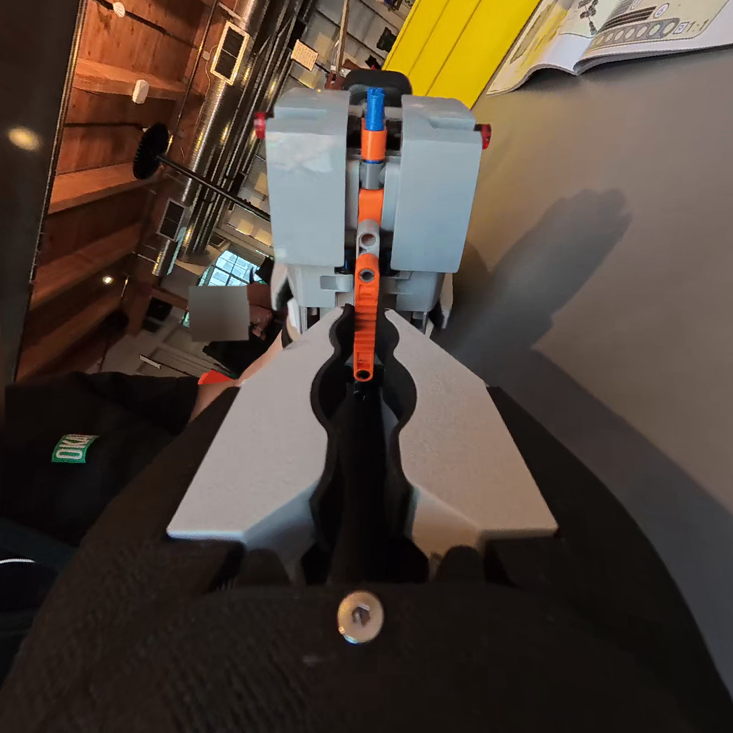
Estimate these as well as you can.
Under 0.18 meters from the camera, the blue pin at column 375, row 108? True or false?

true

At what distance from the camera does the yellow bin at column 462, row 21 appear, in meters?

around 0.359 meters

